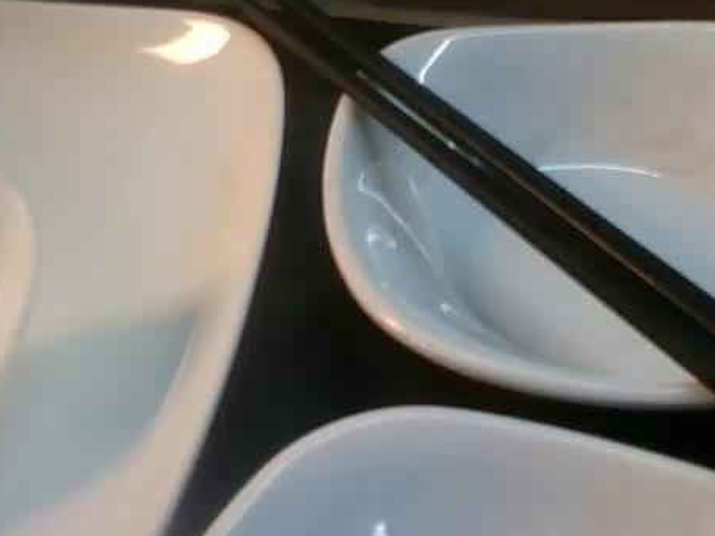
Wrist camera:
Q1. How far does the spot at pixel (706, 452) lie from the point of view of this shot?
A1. ~0.267 meters

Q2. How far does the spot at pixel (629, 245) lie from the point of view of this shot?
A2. ~0.294 meters

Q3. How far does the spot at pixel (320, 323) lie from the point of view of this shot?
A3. ~0.312 meters

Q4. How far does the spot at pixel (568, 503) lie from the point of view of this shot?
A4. ~0.252 meters

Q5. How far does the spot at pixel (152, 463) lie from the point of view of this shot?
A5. ~0.273 meters

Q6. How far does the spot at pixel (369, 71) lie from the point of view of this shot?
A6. ~0.340 meters

